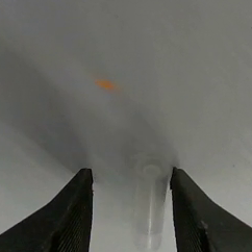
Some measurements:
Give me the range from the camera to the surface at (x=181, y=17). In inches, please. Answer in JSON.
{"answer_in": 4.6}
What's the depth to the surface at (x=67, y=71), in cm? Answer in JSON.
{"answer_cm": 12.8}
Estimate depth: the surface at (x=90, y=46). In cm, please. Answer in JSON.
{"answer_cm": 12.3}
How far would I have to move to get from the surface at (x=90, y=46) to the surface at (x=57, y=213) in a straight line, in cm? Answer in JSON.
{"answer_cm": 5.1}
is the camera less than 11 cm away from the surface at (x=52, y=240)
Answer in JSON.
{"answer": true}
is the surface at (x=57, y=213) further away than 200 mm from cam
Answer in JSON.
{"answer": false}
